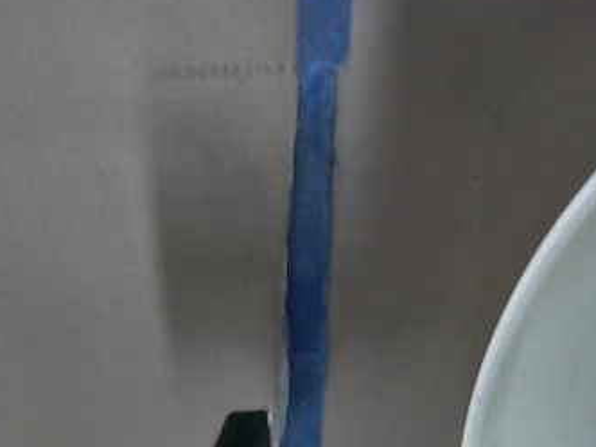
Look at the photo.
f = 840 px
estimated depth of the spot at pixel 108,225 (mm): 170
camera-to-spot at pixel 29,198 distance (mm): 169
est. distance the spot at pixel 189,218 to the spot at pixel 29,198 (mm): 30
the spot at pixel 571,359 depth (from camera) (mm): 173
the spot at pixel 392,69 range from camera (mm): 157
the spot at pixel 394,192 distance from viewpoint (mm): 164
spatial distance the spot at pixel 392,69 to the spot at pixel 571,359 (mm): 72
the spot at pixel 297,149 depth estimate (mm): 163
